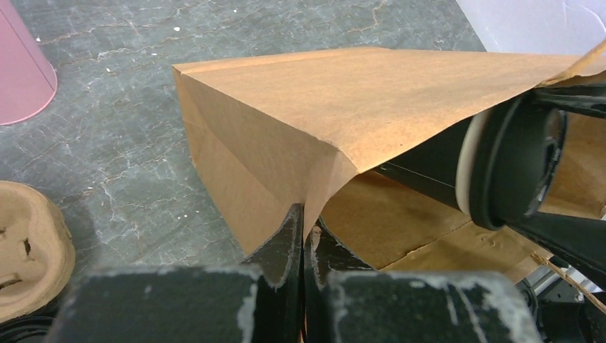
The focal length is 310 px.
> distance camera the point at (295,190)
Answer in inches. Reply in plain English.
The range from the camera to the point at (295,190) is 5.1 inches.
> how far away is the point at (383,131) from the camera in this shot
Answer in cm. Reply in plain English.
The point at (383,131) appears at a camera distance of 9.8 centimeters.
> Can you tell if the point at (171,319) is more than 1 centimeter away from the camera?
yes
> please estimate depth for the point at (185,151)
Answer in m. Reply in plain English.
The camera is separated from the point at (185,151) by 0.377 meters.
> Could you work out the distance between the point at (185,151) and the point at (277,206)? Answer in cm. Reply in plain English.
The vector from the point at (185,151) to the point at (277,206) has a length of 26.5 centimeters.
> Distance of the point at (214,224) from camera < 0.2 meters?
no
